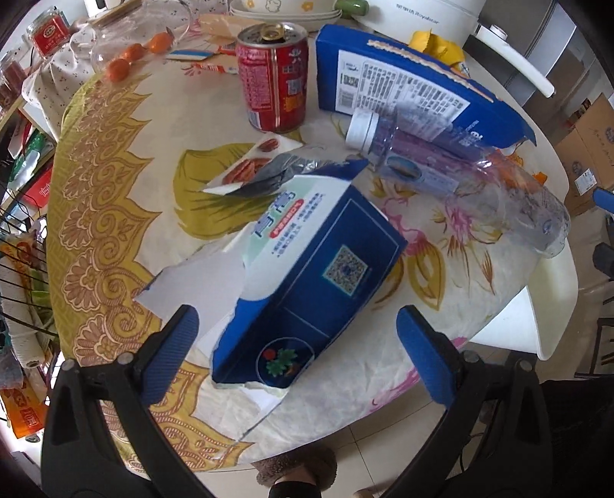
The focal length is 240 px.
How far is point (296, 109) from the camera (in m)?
0.16
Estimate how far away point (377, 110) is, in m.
0.16
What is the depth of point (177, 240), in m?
0.15
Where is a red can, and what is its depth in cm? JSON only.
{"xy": [271, 52], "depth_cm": 11.0}
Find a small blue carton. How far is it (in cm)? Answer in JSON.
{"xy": [363, 69], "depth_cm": 12.2}
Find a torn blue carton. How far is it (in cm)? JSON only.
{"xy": [318, 254], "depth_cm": 8.7}
